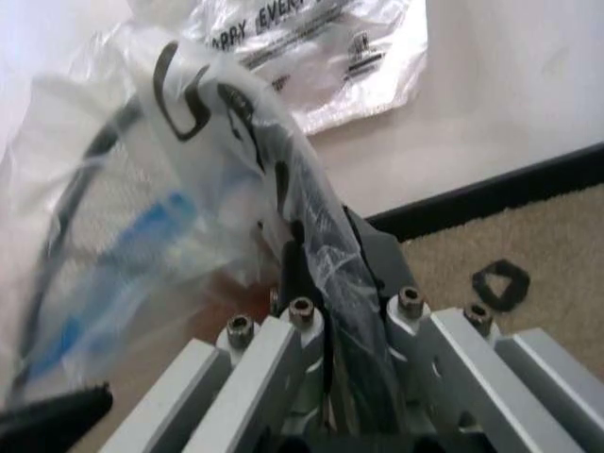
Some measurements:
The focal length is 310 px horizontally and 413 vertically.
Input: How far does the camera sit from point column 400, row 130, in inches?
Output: 17.5 in
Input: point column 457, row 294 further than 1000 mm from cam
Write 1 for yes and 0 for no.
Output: 0
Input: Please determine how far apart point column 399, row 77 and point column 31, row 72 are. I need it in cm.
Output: 53.2 cm
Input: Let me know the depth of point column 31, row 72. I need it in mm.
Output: 457 mm
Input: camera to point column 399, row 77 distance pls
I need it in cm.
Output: 33.1 cm
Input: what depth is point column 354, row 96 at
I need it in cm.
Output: 36.5 cm
